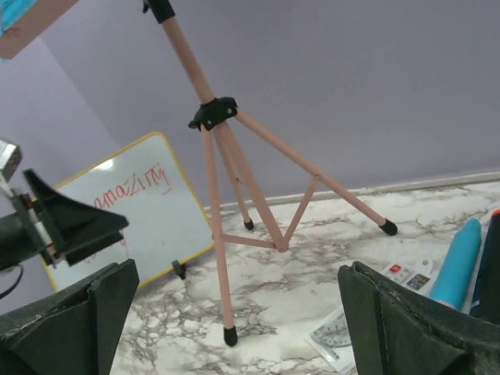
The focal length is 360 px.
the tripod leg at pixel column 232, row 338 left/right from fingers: Left 2.2 cm.
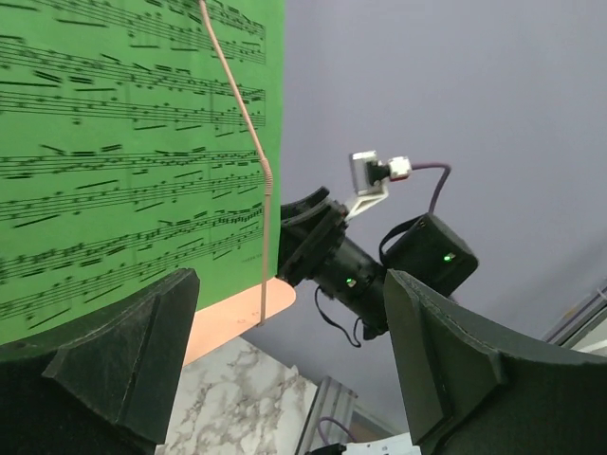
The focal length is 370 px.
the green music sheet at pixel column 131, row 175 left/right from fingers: Left 7.9 cm.
